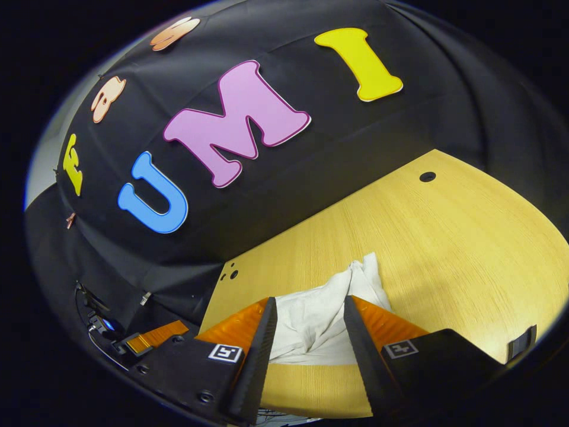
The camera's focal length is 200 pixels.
- camera depth of the table near column 448, row 237: 288 mm.
- distance camera to the surface at column 264, row 239: 782 mm.
- the surface at column 219, row 264 camera range: 878 mm.
- more remote of the surface at column 425, row 328 and the surface at column 322, row 113: The surface at column 322, row 113.
- the surface at column 310, row 169 vs the surface at column 280, row 141 farther: The surface at column 310, row 169.
